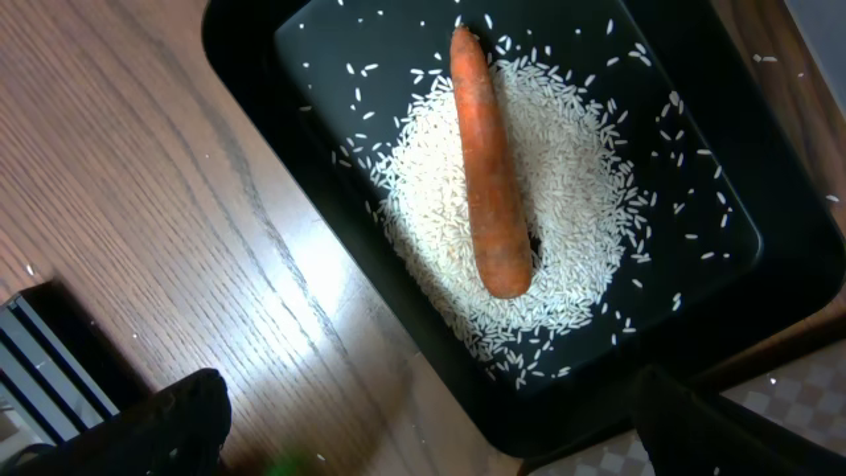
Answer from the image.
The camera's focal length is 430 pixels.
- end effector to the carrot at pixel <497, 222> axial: 12.1 centimetres
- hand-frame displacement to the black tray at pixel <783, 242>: right 18.0 centimetres; down 2.4 centimetres; forward 12.1 centimetres
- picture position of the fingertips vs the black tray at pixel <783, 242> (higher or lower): lower
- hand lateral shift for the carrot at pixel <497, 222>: right 3.5 centimetres
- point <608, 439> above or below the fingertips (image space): below
